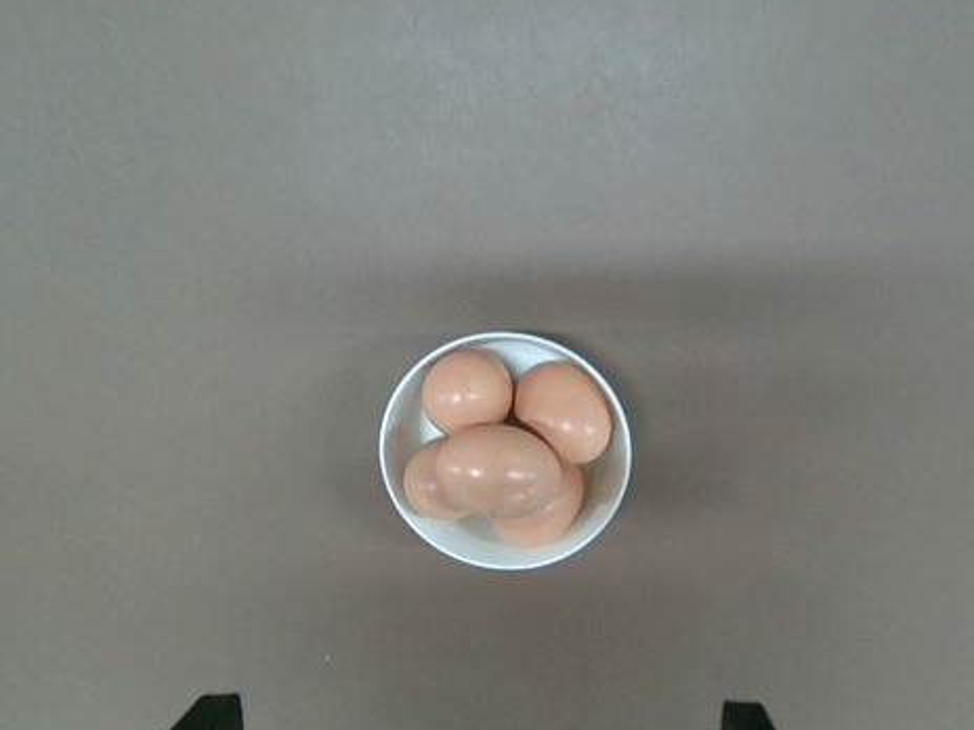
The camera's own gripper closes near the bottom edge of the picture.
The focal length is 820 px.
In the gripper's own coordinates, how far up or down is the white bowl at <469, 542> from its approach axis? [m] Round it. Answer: down: 0.03 m
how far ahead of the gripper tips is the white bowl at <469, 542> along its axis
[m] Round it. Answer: 0.24 m
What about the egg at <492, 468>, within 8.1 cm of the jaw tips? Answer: no
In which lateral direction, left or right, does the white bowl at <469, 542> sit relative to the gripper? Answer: left
